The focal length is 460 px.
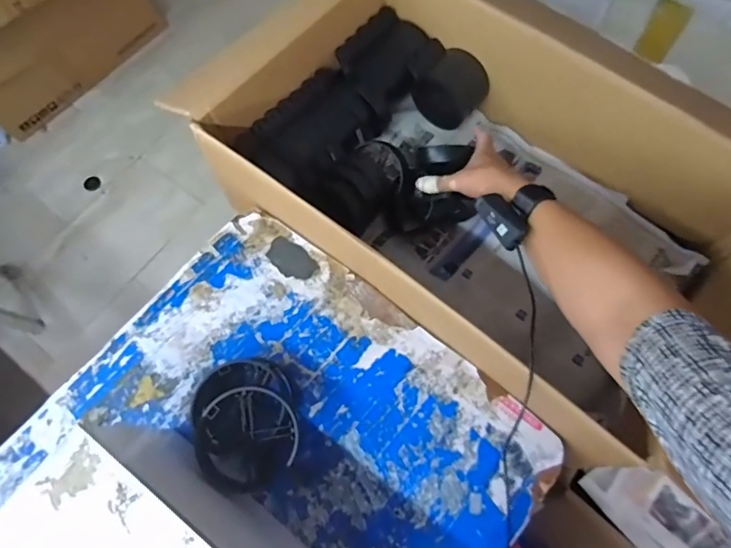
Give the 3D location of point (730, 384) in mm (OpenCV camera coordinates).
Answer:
(246, 75, 295)

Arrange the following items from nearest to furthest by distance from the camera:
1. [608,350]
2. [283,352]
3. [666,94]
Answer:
[608,350], [283,352], [666,94]

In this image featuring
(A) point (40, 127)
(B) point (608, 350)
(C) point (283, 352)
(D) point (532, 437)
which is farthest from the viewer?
(A) point (40, 127)

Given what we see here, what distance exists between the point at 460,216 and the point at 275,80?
33.3 cm

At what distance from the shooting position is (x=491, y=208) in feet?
1.733

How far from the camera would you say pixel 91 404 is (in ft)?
1.857

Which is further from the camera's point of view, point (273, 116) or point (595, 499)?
point (595, 499)

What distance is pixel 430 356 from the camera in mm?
546

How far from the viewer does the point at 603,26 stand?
1531 mm

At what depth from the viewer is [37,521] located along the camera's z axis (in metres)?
0.376

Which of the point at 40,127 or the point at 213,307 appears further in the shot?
the point at 40,127

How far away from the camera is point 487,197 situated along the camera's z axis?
539 millimetres

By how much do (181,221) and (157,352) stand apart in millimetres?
1057

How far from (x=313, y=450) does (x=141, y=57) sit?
1.663 meters

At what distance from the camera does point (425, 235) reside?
725mm

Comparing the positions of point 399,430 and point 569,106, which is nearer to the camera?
point 399,430

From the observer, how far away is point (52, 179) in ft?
5.230

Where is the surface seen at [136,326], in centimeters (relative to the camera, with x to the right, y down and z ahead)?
(-27.8, 6.4, 58.9)

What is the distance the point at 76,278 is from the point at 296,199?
1185 mm

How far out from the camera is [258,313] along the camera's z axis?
0.584m

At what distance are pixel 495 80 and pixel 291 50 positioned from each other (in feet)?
1.011

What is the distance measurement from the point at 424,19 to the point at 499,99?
0.559ft

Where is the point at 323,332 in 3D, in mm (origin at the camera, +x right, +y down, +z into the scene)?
(-50, 71, 569)
